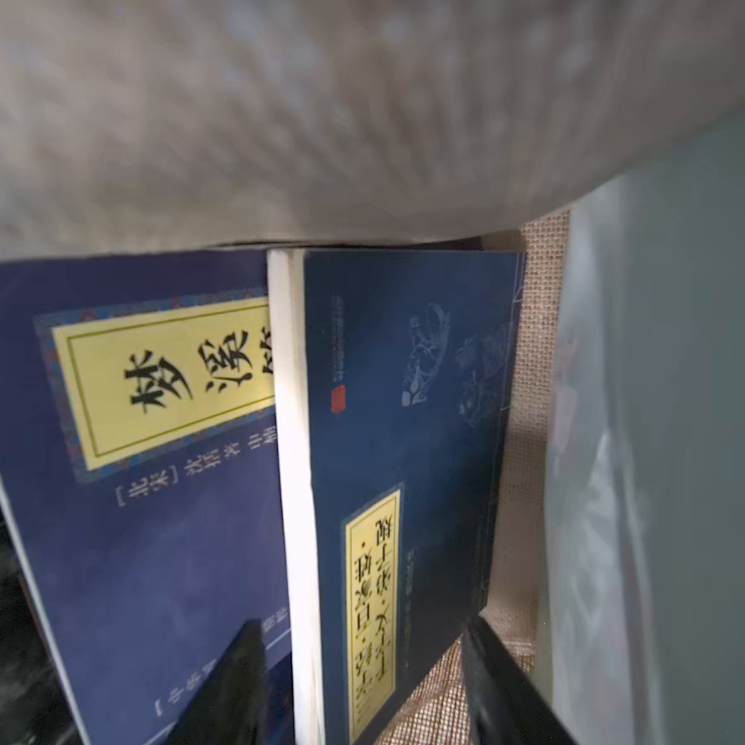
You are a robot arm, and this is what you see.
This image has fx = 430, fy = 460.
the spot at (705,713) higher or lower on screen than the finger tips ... lower
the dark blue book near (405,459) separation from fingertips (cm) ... 6.7
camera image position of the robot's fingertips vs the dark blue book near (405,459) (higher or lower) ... lower
